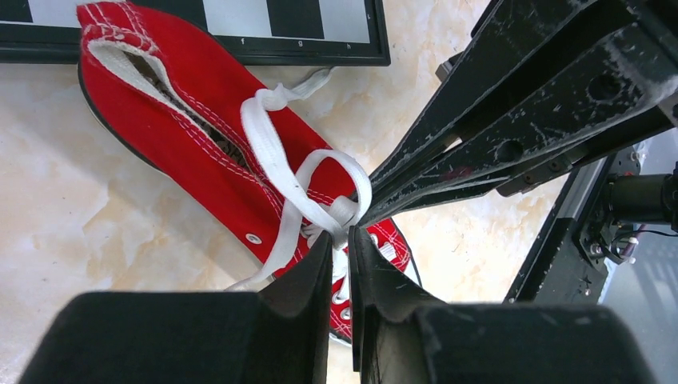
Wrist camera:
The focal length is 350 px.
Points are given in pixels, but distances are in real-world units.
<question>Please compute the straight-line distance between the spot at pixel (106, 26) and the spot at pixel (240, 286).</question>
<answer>Roughly 147 millimeters.</answer>
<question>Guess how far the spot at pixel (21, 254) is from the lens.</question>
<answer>Roughly 158 millimeters.</answer>
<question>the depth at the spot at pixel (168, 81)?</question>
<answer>Roughly 121 millimeters.</answer>
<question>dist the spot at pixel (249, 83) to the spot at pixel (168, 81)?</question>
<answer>Roughly 44 millimeters.</answer>
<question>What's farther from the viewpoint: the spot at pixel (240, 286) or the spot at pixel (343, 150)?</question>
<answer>The spot at pixel (343, 150).</answer>
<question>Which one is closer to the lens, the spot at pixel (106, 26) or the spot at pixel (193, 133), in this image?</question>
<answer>The spot at pixel (106, 26).</answer>
